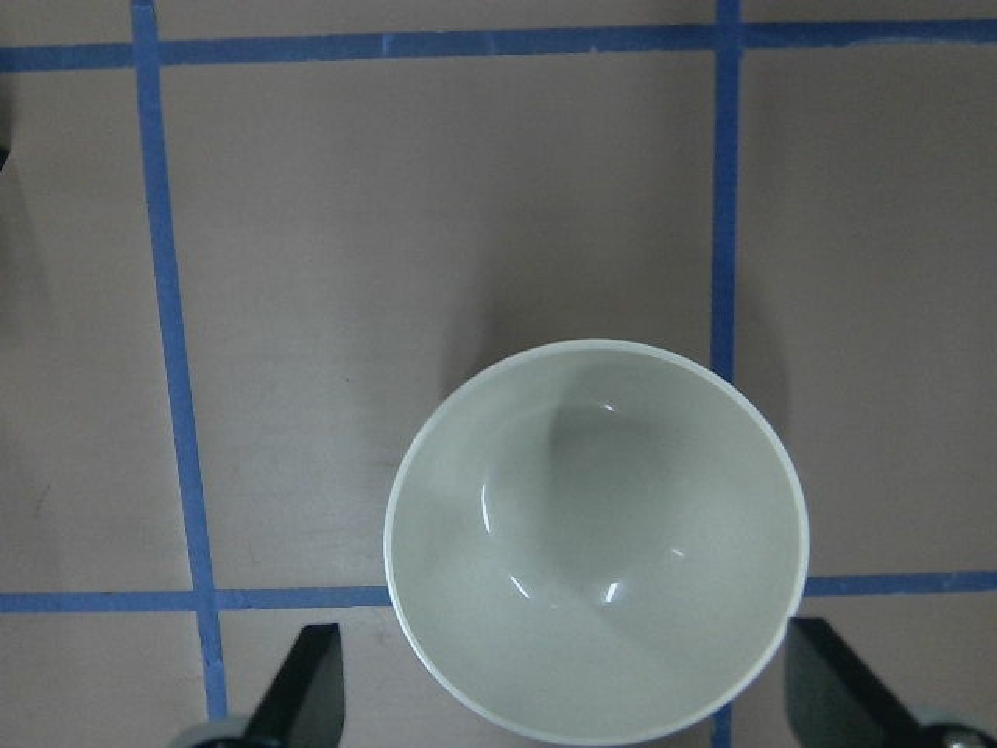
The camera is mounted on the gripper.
would 10 cm of forward travel leave the gripper short of the bowl @ column 597, row 538
a: Yes b: No

a

Relative to my fingertips, how far to the side is the bowl @ column 597, row 538?
a: left: 3.0 cm b: right: 3.0 cm

b

